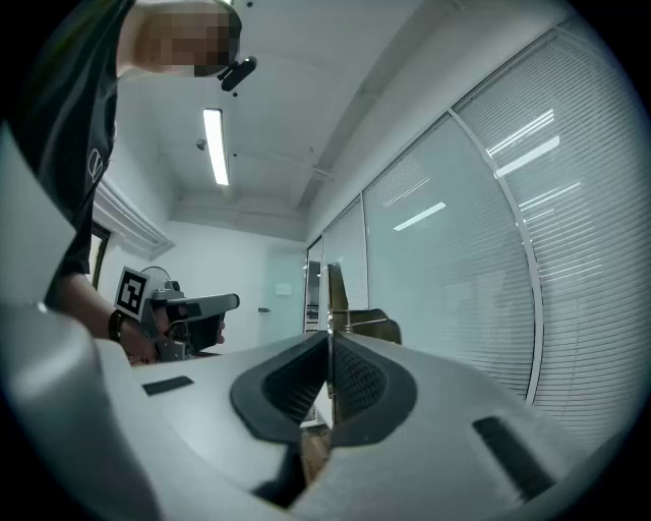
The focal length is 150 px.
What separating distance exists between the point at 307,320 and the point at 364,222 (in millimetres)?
2435

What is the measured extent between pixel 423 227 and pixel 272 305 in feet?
9.53

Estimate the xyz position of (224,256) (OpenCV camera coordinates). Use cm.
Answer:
(-213.7, -3.7, 286.4)

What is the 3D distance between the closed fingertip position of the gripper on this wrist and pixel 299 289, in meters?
3.23

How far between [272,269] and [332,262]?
1586 millimetres

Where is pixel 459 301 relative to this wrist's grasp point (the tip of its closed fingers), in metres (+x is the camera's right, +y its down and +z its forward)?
(0.670, 0.163, 0.507)

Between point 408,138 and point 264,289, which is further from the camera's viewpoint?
point 264,289

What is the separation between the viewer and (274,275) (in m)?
3.10

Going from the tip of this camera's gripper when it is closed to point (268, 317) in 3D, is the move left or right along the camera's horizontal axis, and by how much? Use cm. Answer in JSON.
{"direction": "left", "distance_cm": 116.0}

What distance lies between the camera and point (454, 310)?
62.9cm

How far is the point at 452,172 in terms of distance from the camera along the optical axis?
27.11 inches

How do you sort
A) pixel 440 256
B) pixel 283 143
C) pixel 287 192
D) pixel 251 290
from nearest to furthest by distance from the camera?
1. pixel 440 256
2. pixel 283 143
3. pixel 251 290
4. pixel 287 192

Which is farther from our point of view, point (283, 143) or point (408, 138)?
point (283, 143)

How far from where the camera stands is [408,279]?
950 mm

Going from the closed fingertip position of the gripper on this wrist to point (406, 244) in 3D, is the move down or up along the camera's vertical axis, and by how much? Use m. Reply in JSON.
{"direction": "up", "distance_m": 0.151}

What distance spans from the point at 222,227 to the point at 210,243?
1.556ft

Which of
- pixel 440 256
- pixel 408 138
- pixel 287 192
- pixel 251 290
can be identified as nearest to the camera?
pixel 440 256

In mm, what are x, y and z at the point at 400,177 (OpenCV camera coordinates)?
(602, -665, 1103)

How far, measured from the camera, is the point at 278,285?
3079 millimetres

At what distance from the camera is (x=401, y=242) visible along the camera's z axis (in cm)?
105.0

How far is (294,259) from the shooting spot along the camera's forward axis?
3.37 meters

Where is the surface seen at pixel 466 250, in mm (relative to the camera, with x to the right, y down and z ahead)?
(700, -39, 614)

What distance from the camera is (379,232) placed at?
4.228ft

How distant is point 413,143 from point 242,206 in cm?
367.3

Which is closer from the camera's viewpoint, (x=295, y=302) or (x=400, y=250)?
(x=400, y=250)

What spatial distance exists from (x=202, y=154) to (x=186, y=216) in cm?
153.6

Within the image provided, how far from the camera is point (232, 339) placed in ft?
8.17
